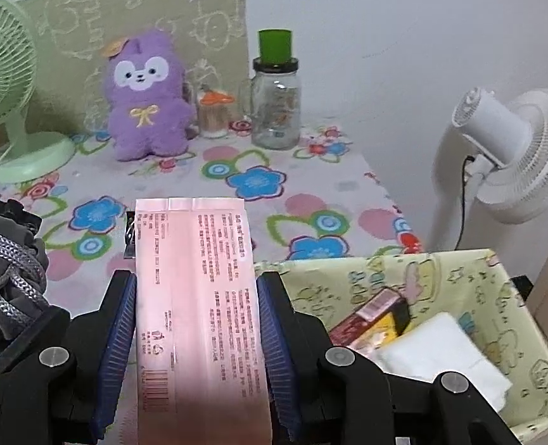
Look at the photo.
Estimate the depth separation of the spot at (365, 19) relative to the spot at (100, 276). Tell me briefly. It's 27.8cm farther away.
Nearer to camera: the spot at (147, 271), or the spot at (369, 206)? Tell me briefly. The spot at (147, 271) is in front.
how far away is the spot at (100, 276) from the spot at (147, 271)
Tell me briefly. Around 30.6cm.
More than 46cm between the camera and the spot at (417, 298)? no
